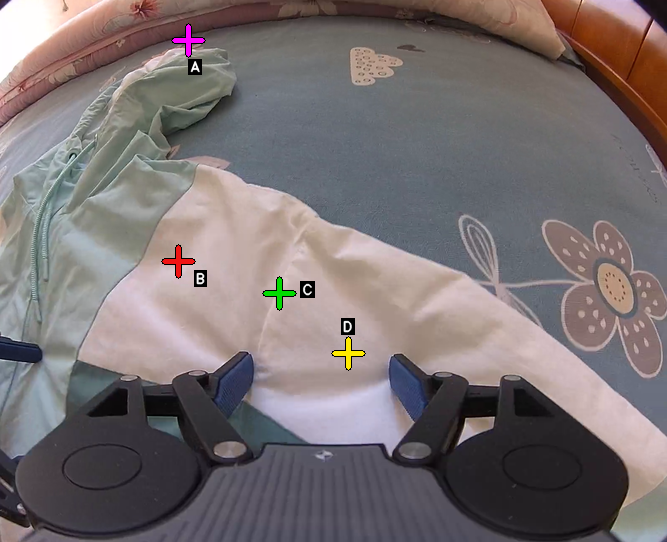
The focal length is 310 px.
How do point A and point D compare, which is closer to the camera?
point D
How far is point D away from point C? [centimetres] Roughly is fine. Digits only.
5
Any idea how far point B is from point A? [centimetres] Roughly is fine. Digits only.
62
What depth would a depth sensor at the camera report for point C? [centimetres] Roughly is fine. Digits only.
17
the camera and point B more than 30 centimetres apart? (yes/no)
No
